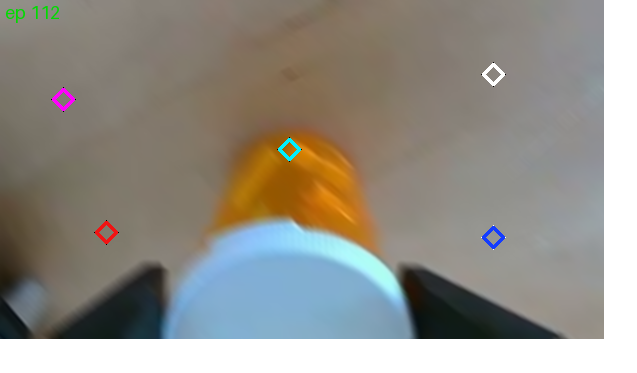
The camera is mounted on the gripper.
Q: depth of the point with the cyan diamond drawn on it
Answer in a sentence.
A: The distance between the lens and the point with the cyan diamond drawn on it is 15.1 cm.
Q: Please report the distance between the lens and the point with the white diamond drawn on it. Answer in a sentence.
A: From the lens, the point with the white diamond drawn on it is about 14.8 cm away.
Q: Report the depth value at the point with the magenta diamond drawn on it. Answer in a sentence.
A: The camera is separated from the point with the magenta diamond drawn on it by 14.7 cm.
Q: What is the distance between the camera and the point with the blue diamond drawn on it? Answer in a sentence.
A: The point with the blue diamond drawn on it lies at roughly 16.7 cm from the camera.
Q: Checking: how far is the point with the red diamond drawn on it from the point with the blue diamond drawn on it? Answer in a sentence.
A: The estimated distance from the point with the blue diamond drawn on it to the point with the red diamond drawn on it is 11.5 cm.
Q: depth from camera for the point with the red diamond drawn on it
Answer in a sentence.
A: The point with the red diamond drawn on it sits 16.4 cm from the camera.
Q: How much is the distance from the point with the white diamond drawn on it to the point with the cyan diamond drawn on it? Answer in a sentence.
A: Measured in 3D, the distance from the point with the white diamond drawn on it to the point with the cyan diamond drawn on it is 5.5 cm.
